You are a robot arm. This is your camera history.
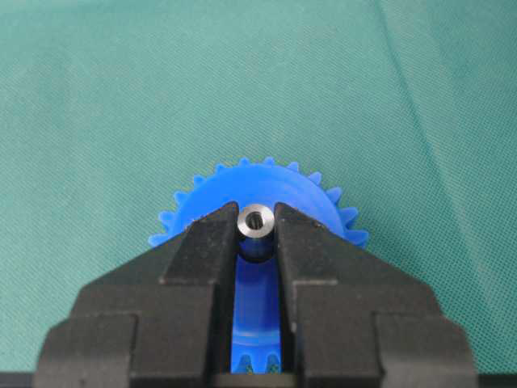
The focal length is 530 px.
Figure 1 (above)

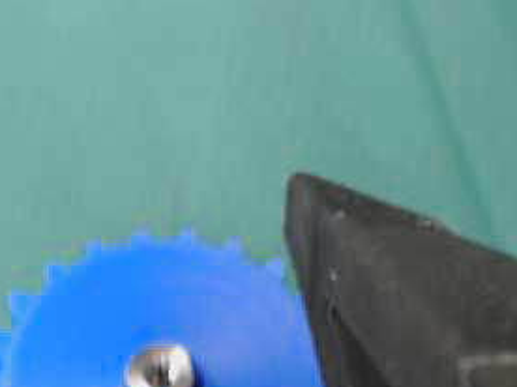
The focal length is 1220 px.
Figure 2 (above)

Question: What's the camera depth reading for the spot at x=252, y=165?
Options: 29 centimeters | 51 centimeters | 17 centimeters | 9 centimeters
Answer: 29 centimeters

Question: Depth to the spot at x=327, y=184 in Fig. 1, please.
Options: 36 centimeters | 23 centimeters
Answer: 23 centimeters

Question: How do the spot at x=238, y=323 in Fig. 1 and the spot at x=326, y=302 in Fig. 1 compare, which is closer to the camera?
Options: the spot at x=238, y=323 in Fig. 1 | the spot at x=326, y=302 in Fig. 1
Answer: the spot at x=326, y=302 in Fig. 1

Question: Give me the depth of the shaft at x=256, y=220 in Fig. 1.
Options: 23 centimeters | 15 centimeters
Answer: 15 centimeters

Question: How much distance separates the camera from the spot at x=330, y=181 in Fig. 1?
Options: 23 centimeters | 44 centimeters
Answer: 23 centimeters

